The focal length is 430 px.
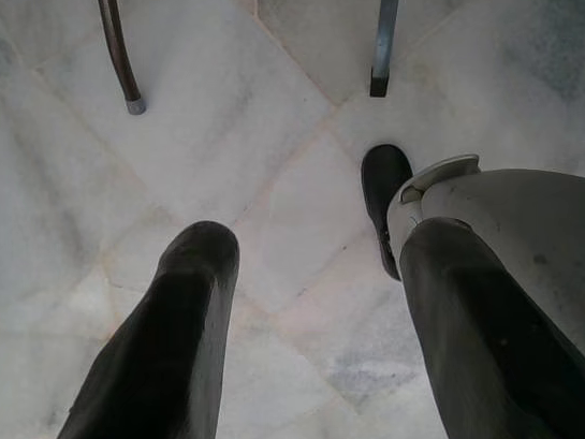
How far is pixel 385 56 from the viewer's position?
0.54m

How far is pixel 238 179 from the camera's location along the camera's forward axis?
629mm

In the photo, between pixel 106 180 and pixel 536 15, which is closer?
pixel 536 15

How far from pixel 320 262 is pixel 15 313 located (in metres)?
0.52

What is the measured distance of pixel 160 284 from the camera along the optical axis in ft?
0.24

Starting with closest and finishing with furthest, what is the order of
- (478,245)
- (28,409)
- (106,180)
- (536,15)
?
1. (478,245)
2. (536,15)
3. (106,180)
4. (28,409)

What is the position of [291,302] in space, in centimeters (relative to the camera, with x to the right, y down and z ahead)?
(-0.1, 12.6, 65.4)

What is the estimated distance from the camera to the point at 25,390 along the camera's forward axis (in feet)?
2.40

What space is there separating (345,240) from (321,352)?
7.12 inches

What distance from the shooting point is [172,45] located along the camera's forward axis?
0.60 m

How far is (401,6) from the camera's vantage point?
571mm

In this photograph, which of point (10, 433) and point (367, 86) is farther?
point (10, 433)

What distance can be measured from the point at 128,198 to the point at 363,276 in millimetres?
372

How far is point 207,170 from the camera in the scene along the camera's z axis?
2.066 feet

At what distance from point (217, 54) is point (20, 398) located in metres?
0.67

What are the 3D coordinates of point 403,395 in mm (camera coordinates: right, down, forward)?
(172, 273, 660)

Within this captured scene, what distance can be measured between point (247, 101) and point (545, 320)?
0.58 metres

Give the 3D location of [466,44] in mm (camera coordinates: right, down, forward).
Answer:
(231, -232, 573)

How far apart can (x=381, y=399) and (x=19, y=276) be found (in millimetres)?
615

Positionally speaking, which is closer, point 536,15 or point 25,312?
point 536,15

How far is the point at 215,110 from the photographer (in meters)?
0.61

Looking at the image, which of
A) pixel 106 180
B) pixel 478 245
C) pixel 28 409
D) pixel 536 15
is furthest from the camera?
pixel 28 409

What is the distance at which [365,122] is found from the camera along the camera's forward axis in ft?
1.97
